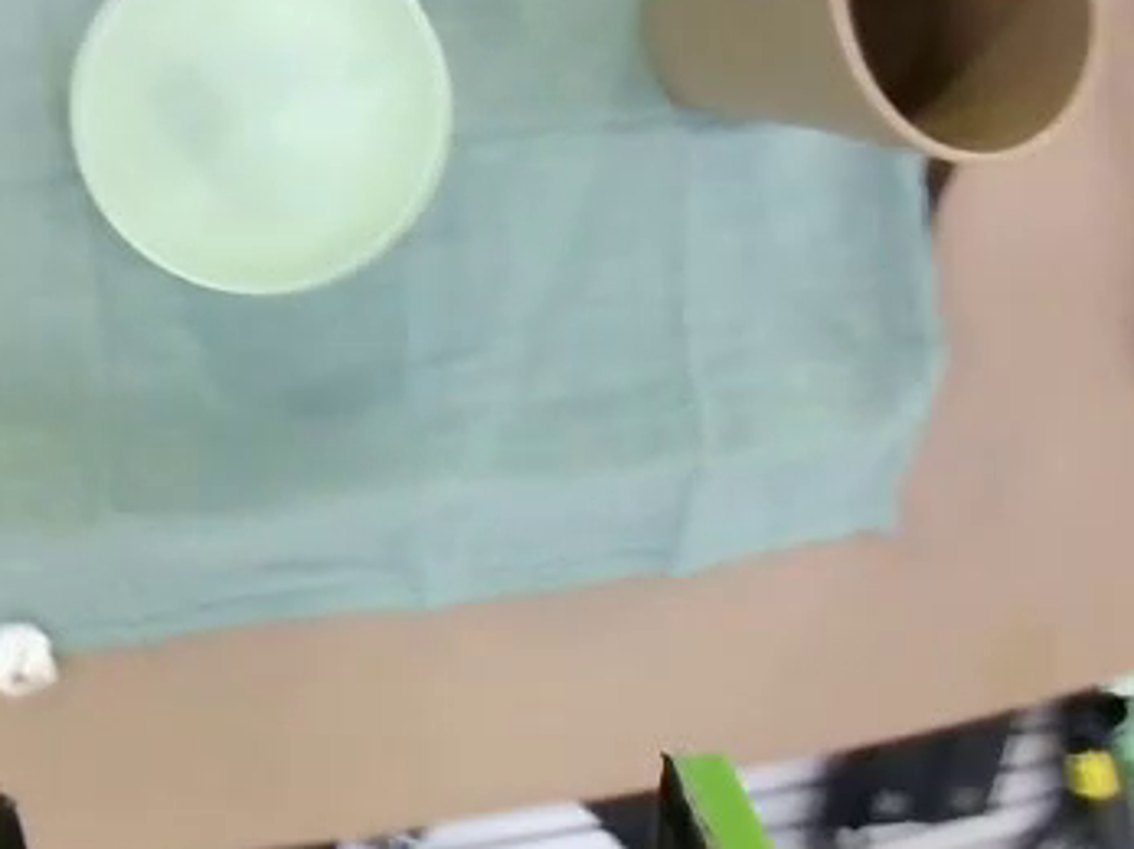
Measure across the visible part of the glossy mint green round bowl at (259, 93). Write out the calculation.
Physical size ≈ 12.1 cm
Edges: (70, 107), (449, 107)
Apparent size = 449 − 70 = 379 px
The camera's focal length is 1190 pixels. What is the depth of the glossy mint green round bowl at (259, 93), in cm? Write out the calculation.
Depth = focal length × physical size ÷ apparent size = 1190 × 12.1 ÷ 379 = 38.0 cm
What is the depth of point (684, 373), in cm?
44.8
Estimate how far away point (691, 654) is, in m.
0.492
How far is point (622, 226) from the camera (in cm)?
43.1
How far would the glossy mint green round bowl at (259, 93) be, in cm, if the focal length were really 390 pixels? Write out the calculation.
Depth = focal length × physical size ÷ apparent size = 390 × 12.1 ÷ 379 = 12.5 cm
